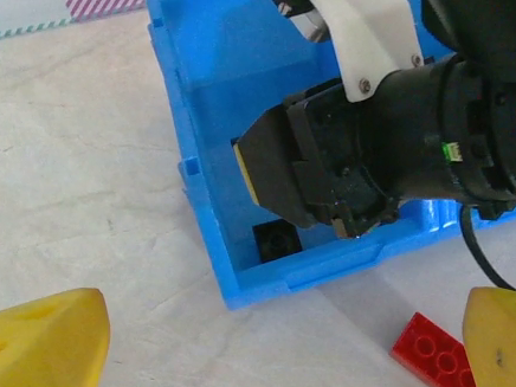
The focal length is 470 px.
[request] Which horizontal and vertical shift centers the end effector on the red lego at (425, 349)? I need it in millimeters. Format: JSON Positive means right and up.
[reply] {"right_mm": 95, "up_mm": -187}
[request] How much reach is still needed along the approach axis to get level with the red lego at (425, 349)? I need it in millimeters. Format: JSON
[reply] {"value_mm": 145}
